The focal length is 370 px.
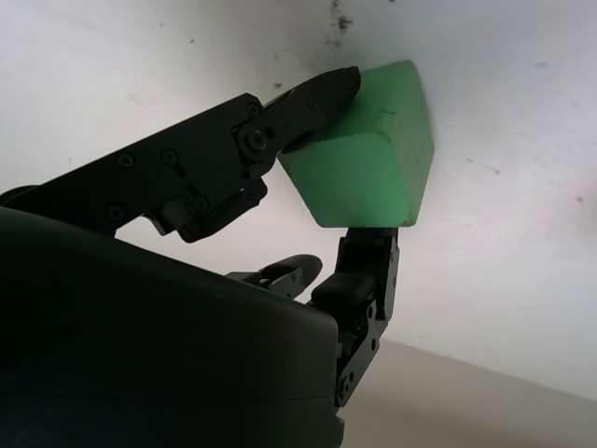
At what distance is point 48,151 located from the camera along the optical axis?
0.335m

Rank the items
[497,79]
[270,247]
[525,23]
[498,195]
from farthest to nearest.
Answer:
[270,247] > [498,195] > [497,79] > [525,23]

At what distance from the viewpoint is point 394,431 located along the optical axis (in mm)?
636

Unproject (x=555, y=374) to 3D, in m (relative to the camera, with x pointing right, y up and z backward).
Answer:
(0.367, -0.220, -0.534)

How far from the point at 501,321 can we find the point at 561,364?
15.9 cm

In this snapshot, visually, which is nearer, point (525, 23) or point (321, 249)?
point (525, 23)

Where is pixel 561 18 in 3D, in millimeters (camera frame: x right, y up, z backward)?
(86, 70, -123)

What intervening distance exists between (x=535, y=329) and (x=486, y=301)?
0.083m

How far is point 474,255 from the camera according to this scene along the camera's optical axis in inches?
11.24

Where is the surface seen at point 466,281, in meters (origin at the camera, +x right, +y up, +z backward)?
(0.147, -0.051, -0.333)

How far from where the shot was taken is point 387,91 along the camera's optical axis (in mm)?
128

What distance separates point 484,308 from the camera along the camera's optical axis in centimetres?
38.2

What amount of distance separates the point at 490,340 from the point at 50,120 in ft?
1.758

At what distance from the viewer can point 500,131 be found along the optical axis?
172mm

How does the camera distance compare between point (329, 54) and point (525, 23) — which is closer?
point (525, 23)

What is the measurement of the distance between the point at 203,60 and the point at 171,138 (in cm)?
12.6

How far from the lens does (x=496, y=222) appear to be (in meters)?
0.237

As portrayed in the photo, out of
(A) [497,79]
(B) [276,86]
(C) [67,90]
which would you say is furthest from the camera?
(C) [67,90]

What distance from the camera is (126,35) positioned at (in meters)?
0.186

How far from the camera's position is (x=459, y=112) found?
169 mm

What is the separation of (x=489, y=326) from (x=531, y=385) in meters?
0.320

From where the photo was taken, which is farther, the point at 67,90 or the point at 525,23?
the point at 67,90
